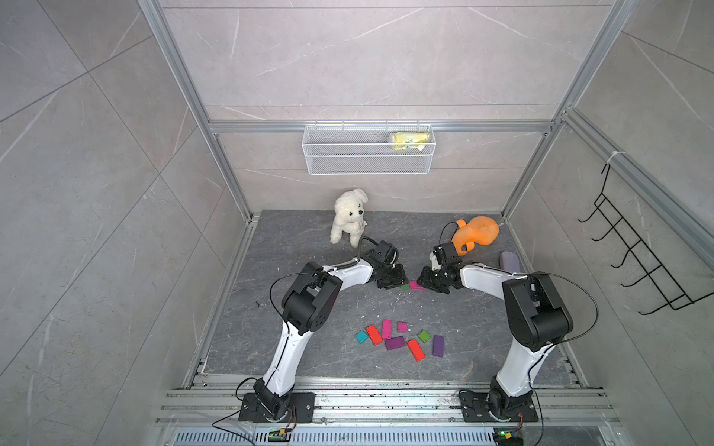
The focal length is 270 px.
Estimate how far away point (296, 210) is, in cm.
125.1
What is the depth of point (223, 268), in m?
1.095
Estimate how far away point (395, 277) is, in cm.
90.6
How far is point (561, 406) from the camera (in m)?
0.766
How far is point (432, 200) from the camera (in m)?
1.207
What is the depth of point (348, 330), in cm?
89.5
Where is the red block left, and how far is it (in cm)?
(376, 338), 87.1 cm
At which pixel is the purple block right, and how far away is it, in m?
(438, 343), 0.870 m
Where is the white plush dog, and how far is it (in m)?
(349, 210), 0.982 m
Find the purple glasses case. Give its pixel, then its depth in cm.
(509, 261), 103.5 cm
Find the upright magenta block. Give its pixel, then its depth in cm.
(386, 324), 88.8 cm
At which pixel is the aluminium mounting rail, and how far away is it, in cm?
(569, 397), 78.4 cm
